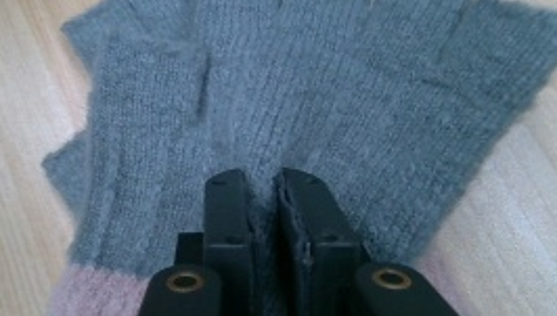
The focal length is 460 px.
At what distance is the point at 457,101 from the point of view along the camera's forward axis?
0.395 feet

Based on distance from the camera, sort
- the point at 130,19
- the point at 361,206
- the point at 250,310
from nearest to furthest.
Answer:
the point at 250,310, the point at 361,206, the point at 130,19

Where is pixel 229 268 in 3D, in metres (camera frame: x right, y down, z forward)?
(-0.008, 0.019, 0.076)

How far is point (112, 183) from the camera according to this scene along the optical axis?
0.122 metres

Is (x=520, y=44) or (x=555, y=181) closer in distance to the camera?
(x=520, y=44)

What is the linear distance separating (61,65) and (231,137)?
0.075 meters

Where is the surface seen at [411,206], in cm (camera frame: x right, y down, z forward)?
(3.2, 1.2, 11.4)

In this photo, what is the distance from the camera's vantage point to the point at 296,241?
82 mm

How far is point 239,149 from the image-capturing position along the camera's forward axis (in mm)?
117

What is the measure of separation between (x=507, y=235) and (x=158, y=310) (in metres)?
0.117

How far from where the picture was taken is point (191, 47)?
129mm

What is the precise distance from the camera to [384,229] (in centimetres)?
11.2

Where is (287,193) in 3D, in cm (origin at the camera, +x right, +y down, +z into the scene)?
(0.2, 0.8, 9.6)

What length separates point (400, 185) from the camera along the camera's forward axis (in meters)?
0.115

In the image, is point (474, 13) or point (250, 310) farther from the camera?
point (474, 13)

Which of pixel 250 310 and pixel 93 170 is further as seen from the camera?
pixel 93 170

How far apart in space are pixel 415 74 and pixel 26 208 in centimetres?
12.7

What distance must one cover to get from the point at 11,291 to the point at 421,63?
0.467ft

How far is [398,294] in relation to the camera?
6.8cm

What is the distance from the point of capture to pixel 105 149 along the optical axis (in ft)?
0.408

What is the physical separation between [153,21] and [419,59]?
0.079m

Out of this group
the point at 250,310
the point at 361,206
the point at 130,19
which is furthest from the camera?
the point at 130,19

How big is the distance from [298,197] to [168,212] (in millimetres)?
42
